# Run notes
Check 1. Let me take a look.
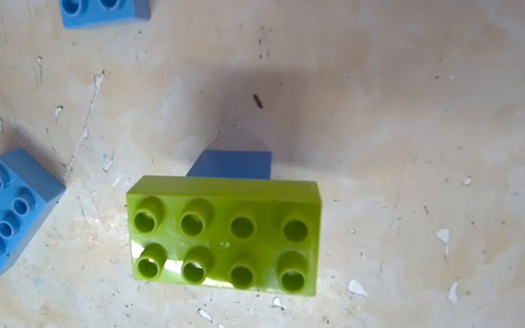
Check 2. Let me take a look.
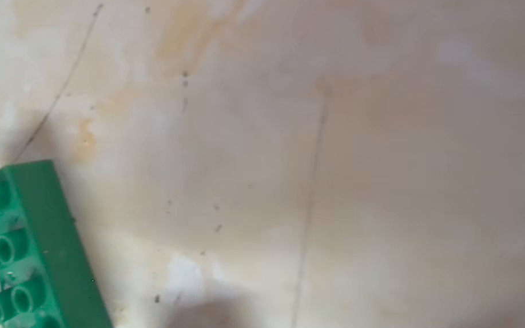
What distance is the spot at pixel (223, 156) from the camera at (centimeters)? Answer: 10.8 centimetres
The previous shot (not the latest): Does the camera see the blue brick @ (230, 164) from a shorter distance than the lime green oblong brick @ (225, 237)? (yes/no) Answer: No
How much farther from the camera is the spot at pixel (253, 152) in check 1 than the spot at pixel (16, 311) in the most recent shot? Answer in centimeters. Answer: 6.4 centimetres
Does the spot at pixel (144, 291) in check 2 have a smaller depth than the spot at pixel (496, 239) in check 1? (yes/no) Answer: Yes
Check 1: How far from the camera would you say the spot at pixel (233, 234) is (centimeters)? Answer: 12.3 centimetres
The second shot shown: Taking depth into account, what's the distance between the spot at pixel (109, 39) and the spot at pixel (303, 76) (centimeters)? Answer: 6.2 centimetres
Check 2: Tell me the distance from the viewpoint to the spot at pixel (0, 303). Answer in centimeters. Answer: 11.1 centimetres
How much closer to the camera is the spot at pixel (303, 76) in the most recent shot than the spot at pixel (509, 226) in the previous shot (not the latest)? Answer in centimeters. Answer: 8.3 centimetres
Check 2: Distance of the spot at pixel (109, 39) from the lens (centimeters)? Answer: 11.6 centimetres
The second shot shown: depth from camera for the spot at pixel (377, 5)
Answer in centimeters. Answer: 9.4 centimetres
